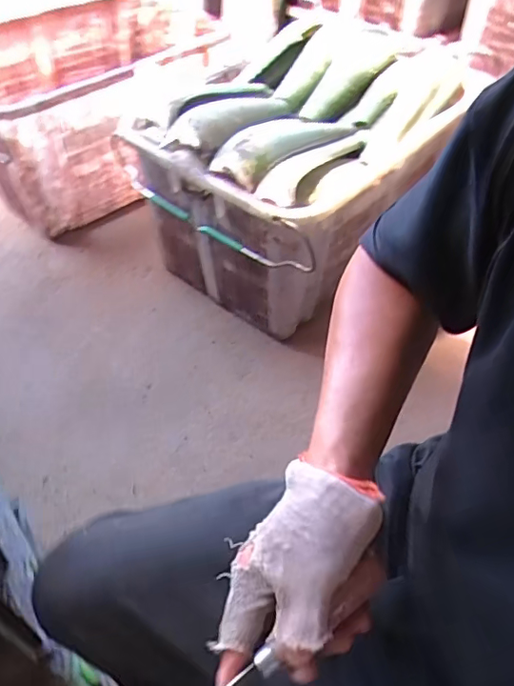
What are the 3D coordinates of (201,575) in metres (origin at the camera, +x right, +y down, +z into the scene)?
(-0.046, 0.191, 0.442)

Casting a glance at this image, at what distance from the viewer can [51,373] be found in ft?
3.641

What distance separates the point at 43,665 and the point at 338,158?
918 mm

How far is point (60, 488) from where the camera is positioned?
0.950 m

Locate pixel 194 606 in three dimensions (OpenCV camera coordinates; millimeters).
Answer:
(-50, 211, 431)

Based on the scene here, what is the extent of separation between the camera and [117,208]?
1587mm

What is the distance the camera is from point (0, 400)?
3.510 ft

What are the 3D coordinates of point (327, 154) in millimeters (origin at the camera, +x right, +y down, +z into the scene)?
(136, -362, 1033)

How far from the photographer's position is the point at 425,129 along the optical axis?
3.743 feet

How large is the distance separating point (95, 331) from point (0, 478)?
379 millimetres

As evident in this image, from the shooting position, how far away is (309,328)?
118.2cm

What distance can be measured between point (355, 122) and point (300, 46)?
444mm

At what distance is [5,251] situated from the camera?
53.60 inches

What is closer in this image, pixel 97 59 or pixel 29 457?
pixel 29 457

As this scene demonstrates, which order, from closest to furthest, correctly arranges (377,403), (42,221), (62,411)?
(377,403) < (62,411) < (42,221)

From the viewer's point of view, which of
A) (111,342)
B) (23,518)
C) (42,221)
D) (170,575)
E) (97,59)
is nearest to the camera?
(170,575)

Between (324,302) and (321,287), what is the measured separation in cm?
5.0

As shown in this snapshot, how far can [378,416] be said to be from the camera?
1.193 feet

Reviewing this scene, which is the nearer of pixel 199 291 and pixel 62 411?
pixel 62 411

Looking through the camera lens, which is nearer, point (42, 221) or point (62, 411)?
point (62, 411)

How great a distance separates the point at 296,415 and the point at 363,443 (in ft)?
2.345

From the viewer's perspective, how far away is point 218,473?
98.8 cm

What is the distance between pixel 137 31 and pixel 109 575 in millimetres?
2281
